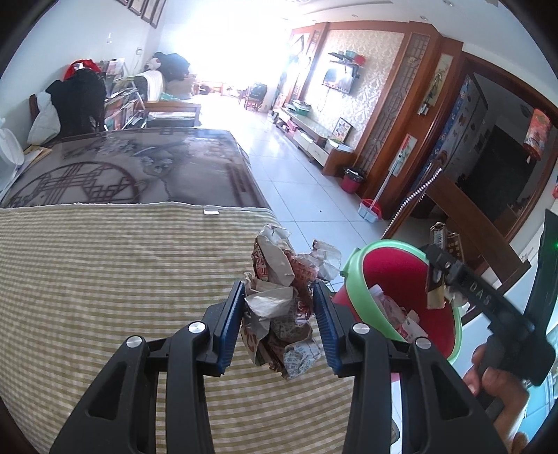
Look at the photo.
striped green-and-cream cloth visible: Yes.
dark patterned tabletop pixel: (132,168)
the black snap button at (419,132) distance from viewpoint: Black snap button not visible.
